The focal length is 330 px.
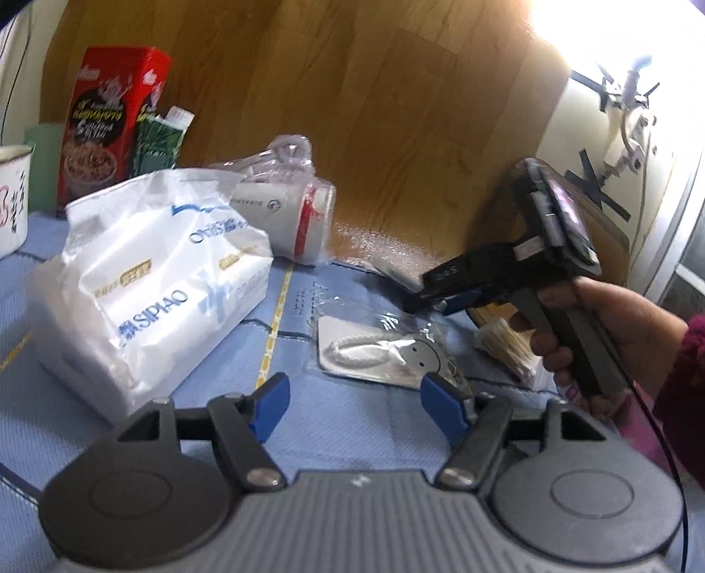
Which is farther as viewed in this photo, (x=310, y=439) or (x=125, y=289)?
(x=310, y=439)

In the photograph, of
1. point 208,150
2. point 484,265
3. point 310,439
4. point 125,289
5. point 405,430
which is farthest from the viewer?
point 208,150

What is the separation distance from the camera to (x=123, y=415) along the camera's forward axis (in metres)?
0.104

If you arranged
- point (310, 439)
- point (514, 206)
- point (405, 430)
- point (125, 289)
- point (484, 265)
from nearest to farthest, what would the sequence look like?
point (125, 289) < point (310, 439) < point (405, 430) < point (484, 265) < point (514, 206)

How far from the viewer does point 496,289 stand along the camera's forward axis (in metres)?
0.260

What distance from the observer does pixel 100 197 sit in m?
0.096

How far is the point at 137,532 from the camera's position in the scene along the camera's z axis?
0.119ft

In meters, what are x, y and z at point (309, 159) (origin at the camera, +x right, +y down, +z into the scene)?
(-0.059, -0.164, 0.350)

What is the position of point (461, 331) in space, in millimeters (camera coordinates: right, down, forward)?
(109, 32, 339)

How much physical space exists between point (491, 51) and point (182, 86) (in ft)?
1.323

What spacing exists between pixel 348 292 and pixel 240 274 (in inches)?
5.59

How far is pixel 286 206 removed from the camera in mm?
308

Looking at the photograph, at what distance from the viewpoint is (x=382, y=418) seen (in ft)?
0.620

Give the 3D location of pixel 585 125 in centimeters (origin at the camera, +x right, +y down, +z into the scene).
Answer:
(37.1, -29.0, 38.7)

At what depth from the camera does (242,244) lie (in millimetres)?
206

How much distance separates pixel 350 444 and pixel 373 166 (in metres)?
0.343

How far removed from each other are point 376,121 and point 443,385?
1.162 feet

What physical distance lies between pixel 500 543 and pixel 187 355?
0.149 meters

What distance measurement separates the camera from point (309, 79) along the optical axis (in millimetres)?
327

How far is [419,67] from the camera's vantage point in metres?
0.331

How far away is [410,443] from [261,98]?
0.392 metres

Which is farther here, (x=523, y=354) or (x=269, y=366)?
(x=523, y=354)

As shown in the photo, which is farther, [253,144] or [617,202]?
[617,202]
